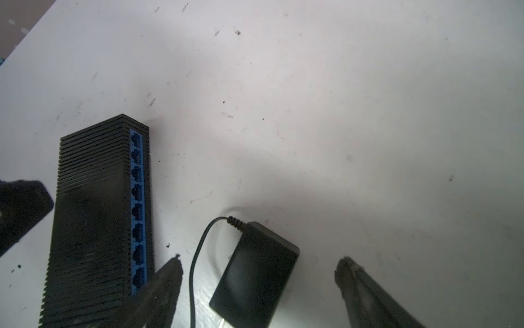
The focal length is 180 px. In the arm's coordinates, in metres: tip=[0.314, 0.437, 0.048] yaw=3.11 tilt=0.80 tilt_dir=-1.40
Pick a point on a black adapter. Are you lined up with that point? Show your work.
Black adapter: at (250, 288)
Where the gripper would land if it went straight down: (262, 263)
Error right in the image ≈ -0.007 m
Error up in the image ≈ -0.012 m
Image right, in the arm's axes = (cos(yaw), sin(yaw)) = (cos(3.11), sin(3.11)) = (-1.000, 0.032)
Image up, in the arm's axes = (-sin(yaw), cos(yaw)) = (-0.032, -1.000)
Move = error right × image right + error up × image up = -0.007 × (-1.000, 0.032) + (-0.012) × (-0.032, -1.000) = (0.007, 0.012) m
Goal = tip + move = (0.314, 0.437) + (0.007, 0.012) = (0.321, 0.449) m
Distance to move = √(0.007² + 0.012²) = 0.014 m
Lined up (within 0.02 m)? 0.014 < 0.02, so yes
